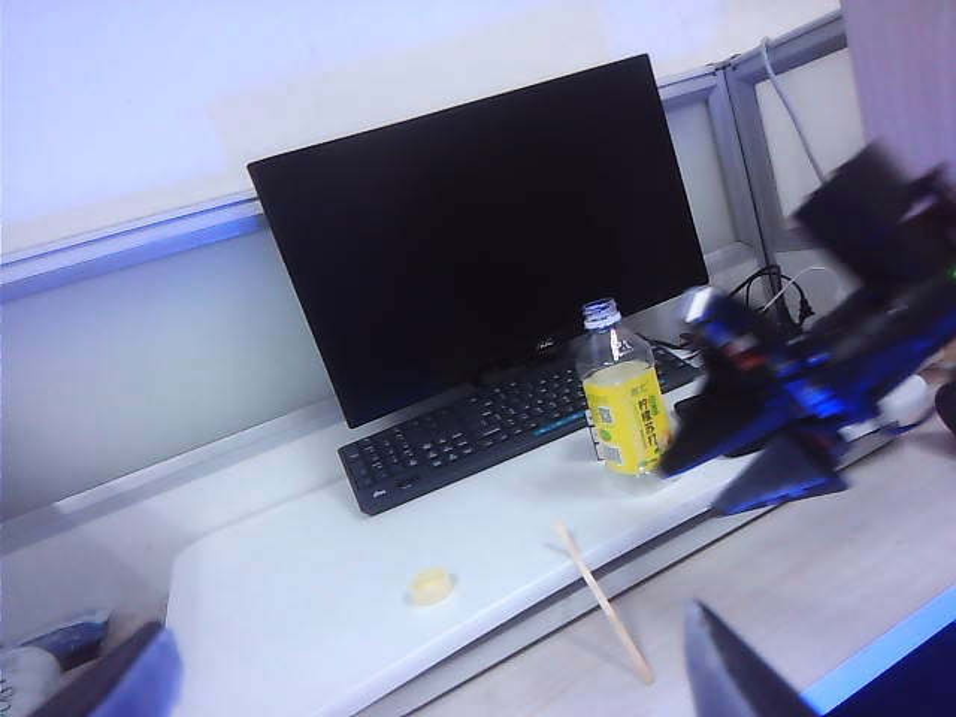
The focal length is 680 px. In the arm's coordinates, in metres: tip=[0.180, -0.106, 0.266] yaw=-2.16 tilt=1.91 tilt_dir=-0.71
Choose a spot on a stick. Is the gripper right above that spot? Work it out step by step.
Stick: pixel (638, 660)
Where the gripper would land: below the picture
Offset right in the picture ≈ 0.037 m
Offset up in the picture ≈ 0.358 m
Picture right, in the arm's axes = (cos(yaw), sin(yaw)) = (cos(-2.16), sin(-2.16)) = (-0.556, -0.831)
Picture up, in the arm's axes = (-sin(yaw), cos(yaw)) = (0.831, -0.556)
Move = offset right * picture right + offset up * picture up = 0.037 * (-0.556, -0.831) + 0.358 * (0.831, -0.556) = (0.277, -0.230) m
New position = tip + move = (0.180, -0.106) + (0.277, -0.230) = (0.457, -0.336) m
Distance to move = sqrt(0.277^2 + (-0.230)^2) = 0.360 m
Lined up (within 0.02 m)? 0.360 >= 0.02, so no
